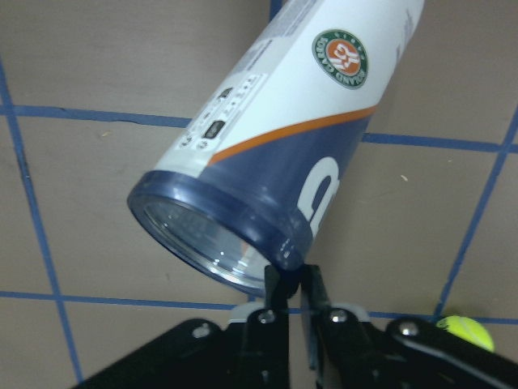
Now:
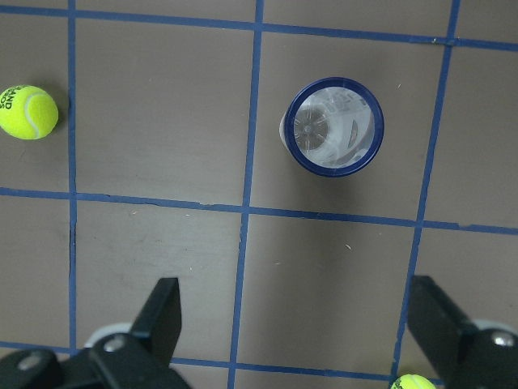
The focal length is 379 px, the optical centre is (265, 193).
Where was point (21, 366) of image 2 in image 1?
on the gripper
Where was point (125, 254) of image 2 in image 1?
[101, 188]
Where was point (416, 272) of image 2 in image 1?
[487, 208]
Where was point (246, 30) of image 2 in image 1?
out of view
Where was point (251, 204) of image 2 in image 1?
hidden
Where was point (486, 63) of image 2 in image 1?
out of view
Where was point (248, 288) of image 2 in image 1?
hidden
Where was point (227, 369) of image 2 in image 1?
hidden
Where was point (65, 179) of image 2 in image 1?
out of view
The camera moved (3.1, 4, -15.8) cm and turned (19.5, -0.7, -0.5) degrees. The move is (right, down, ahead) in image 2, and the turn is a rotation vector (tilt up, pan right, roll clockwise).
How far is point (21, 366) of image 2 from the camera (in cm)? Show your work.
In image 1: it moves with the camera, so can't triangulate
Depth by eye ≈ 8.9 cm
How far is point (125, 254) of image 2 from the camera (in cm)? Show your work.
In image 1: (101, 188)
Lens distortion: small
Without the rotation = (101, 188) rotated by (-19.5, 0.7, 0.5) degrees = (97, 320)
Parallax in y = 320 - 254 = 66 px
Pixels from centre = 320 - 193 = 127 px
Depth = (focal length · move down - pixels from centre · move ahead) / parallax = (379 · 4 - 127 · (-15.8)) / 66 = (1516 - (-2006.6)) / 66 = 3522.6 / 66 = 53.4 cm
